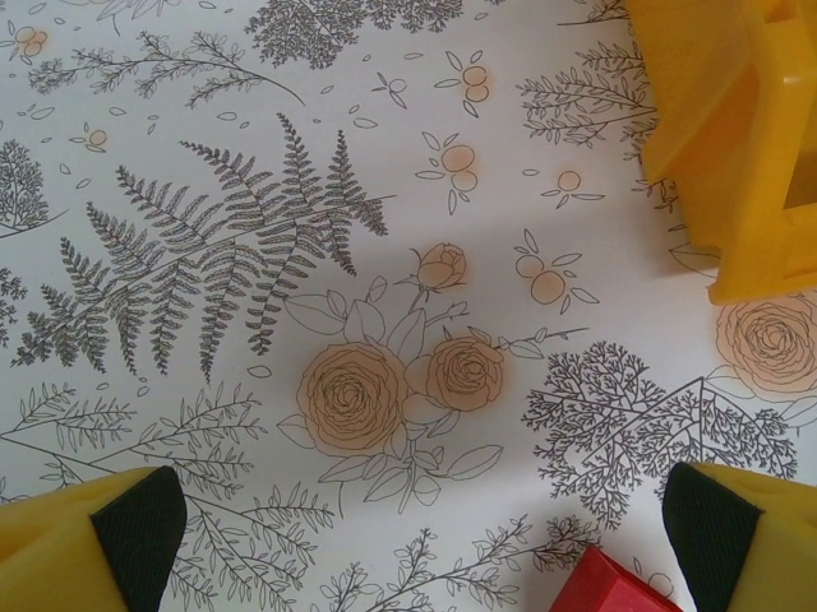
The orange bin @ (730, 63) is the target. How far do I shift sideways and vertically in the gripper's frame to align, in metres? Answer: 0.075 m right; 0.073 m up
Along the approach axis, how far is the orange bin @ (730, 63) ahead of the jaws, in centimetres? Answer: 6.4 cm
